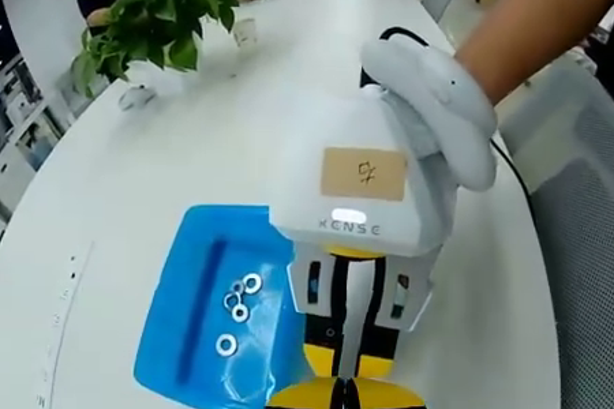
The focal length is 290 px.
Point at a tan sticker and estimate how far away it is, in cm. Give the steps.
Location: (354, 172)
Edges: (323, 170), (406, 176)
Size in pixels = sqrt((406 - 323)^2 + (176 - 170)^2) = 83 px
Physical size ≈ 2.5 cm
Depth = focal length * physical size / size in pixels = 290 * 2.5 / 83 = 8.7 cm
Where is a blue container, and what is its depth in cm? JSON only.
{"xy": [223, 243], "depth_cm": 27.7}
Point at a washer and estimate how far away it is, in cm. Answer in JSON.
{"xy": [225, 345], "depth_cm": 22.6}
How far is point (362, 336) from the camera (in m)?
0.172
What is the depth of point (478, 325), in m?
0.225
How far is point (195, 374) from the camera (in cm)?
21.3
